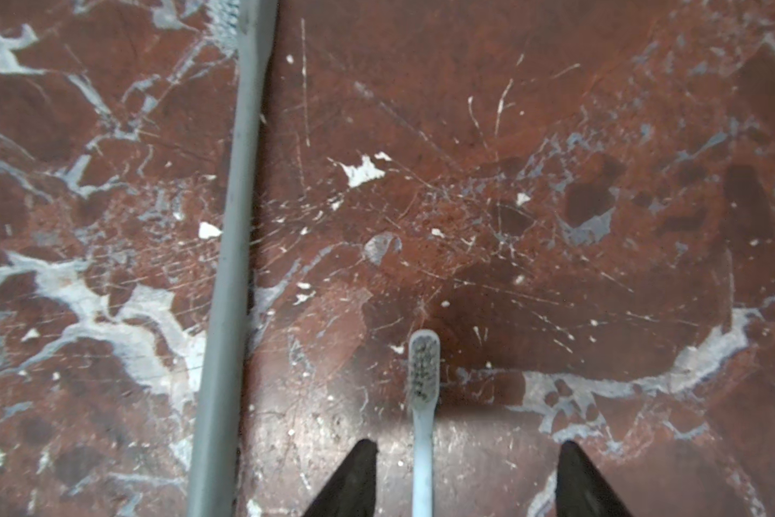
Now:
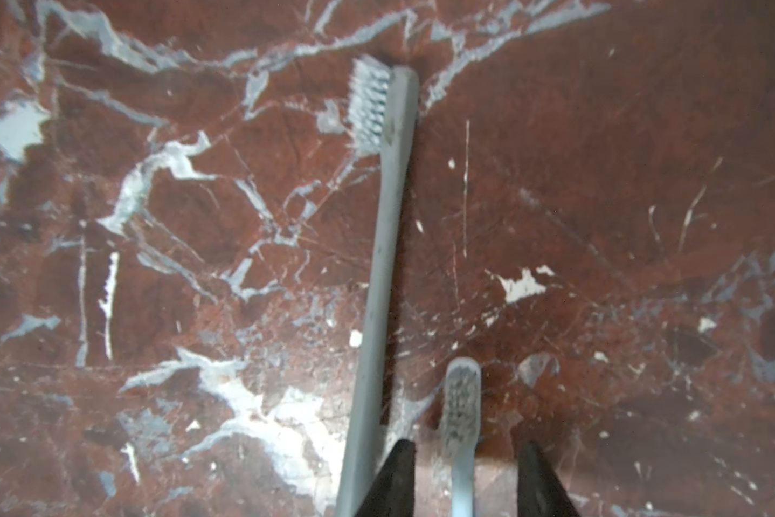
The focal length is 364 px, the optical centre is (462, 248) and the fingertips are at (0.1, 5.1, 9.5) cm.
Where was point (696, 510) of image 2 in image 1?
[527, 364]
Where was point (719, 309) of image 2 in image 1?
[531, 185]
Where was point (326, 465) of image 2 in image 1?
[182, 361]
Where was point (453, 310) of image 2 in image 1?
[300, 197]
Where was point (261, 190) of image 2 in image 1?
[97, 85]
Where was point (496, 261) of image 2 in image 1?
[337, 149]
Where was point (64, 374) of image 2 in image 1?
out of view
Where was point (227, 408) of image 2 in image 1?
[70, 312]
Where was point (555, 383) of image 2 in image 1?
[399, 259]
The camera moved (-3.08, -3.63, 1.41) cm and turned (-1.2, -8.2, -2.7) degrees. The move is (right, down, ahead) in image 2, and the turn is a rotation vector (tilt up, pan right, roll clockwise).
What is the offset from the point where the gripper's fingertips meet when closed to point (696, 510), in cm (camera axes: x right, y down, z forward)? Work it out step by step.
In image 1: (527, 364)
Lens distortion: small
With the camera's turn undone = (527, 364) rotated by (1.2, 8.2, 2.7) degrees = (576, 364)
Shift in y = 364 - 510 = -146 px
Pixels from centre = 364 - 248 = 116 px
Depth = (focal length * move down - pixels from centre * move ahead) / shift = (364 * (-3.63) - 116 * 1.41) / (-146) = (-1321.32 - 163.56) / (-146) = -1484.88 / (-146) = 10.2 cm
Right of the camera ~ 6.6 cm
Down from the camera ~ 6.9 cm
From the fingertips = (right, down, depth) - fingertips = (6.6, 6.9, 10.2) - (0.1, 5.1, 9.5) = (6.5, 1.8, 0.7) cm
Would the fingertips close on that exact spot? no
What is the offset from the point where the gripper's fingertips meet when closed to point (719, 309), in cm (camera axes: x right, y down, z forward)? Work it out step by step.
In image 1: (531, 185)
Lens distortion: small
With the camera's turn undone = (531, 185) rotated by (1.2, 8.2, 2.7) degrees = (590, 179)
Shift in y = 179 - 309 = -130 px
Pixels from centre = 179 - 248 = -69 px
Depth = (focal length * move down - pixels from centre * move ahead) / shift = (364 * (-3.63) - (-69) * 1.41) / (-130) = (-1321.32 - (-97.29)) / (-130) = -1224.03 / (-130) = 9.4 cm
Right of the camera = (x - centre x) * depth / focal length = (719 - 462) * 9.4 / 364 = 6.6 cm
Down from the camera = (y - centre y) * depth / focal length = (309 - 248) * 9.4 / 364 = 1.6 cm
From the fingertips = (right, down, depth) - fingertips = (6.6, 1.6, 9.4) - (0.1, 5.1, 9.5) = (6.5, -3.5, -0.1) cm
Would the fingertips close on that exact spot? no
